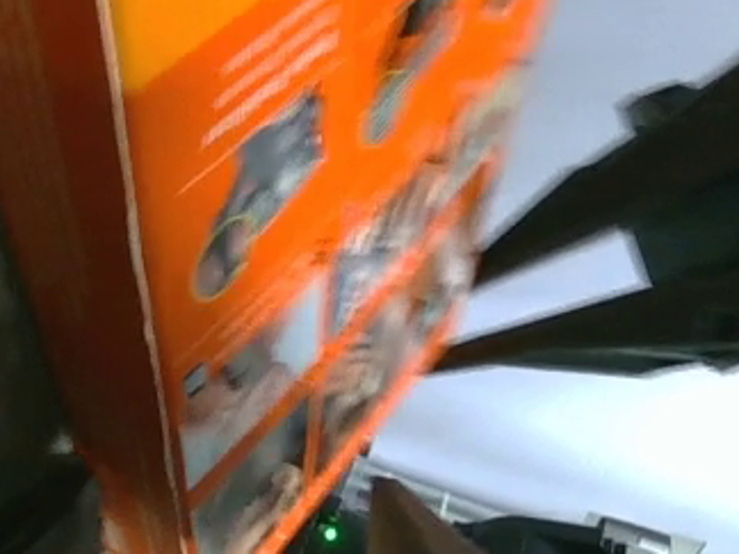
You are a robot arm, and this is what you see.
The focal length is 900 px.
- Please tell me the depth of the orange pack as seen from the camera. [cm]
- 8.4 centimetres
